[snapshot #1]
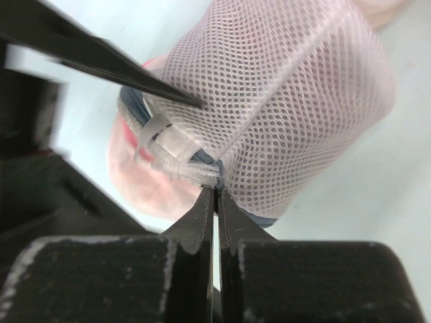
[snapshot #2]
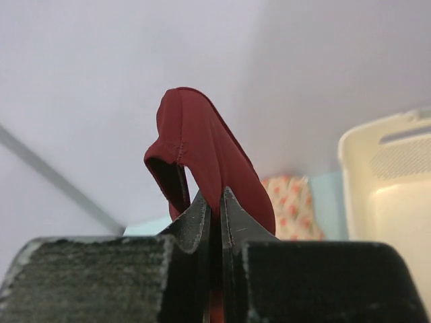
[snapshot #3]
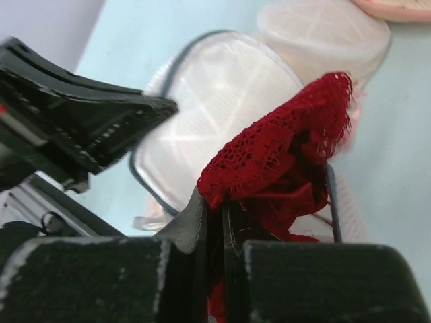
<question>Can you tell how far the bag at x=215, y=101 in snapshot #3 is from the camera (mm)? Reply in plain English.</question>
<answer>The bag at x=215, y=101 in snapshot #3 sits about 219 mm away.</answer>
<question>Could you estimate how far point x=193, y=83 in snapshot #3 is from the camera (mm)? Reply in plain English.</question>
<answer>The depth is 209 mm.</answer>
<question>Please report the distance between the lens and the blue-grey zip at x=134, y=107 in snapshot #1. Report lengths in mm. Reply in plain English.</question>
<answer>It's roughly 170 mm from the lens.</answer>
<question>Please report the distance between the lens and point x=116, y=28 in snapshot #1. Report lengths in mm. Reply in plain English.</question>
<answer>Roughly 397 mm from the viewpoint.</answer>
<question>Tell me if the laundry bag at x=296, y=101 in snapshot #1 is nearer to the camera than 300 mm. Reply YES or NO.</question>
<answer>YES</answer>
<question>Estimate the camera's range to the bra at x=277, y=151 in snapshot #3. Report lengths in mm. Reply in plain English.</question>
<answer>The bra at x=277, y=151 in snapshot #3 sits about 120 mm away.</answer>
